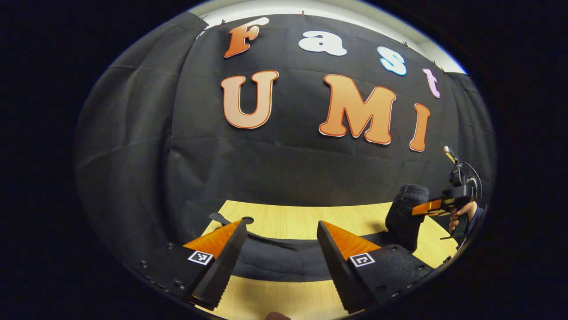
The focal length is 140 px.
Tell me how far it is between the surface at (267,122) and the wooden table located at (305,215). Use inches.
21.9 inches
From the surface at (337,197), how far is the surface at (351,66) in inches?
32.5 inches
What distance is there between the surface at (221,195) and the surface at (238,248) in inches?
31.3 inches
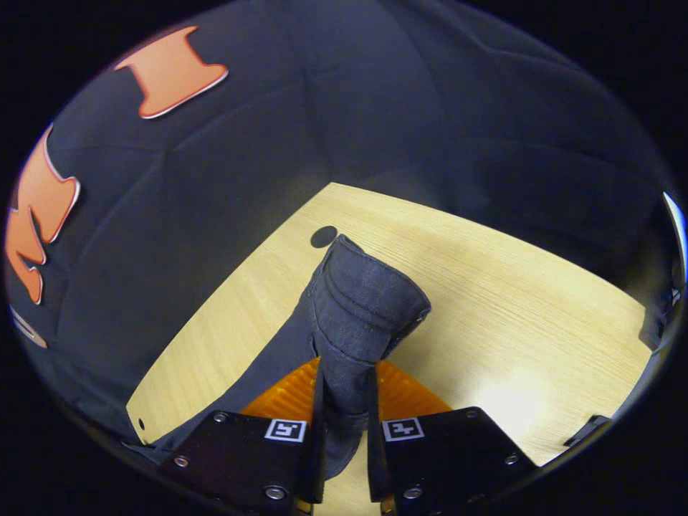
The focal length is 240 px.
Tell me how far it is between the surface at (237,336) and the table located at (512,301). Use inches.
15.2 inches
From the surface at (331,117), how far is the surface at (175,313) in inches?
23.6 inches
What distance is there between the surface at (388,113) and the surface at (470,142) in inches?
9.5 inches
